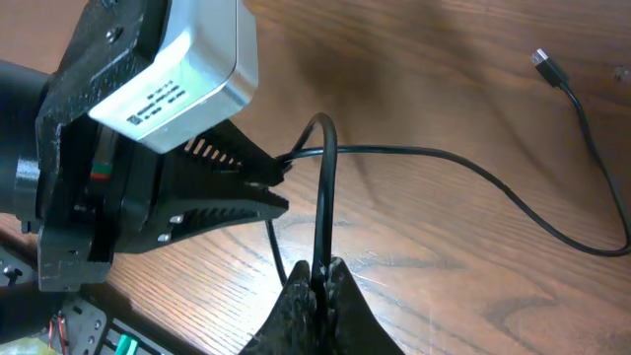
* **pixel (556, 22) observed depth:** 32.0 centimetres
* **distance from camera to the plug at pixel (542, 60):** 31.8 centimetres
* **direct distance the plug at pixel (542, 60)–pixel (604, 254):** 19.2 centimetres
* **viewer distance to pixel (475, 251):** 31.0 centimetres
* **farther from camera (pixel (155, 238) vs pixel (225, 46)):** pixel (155, 238)
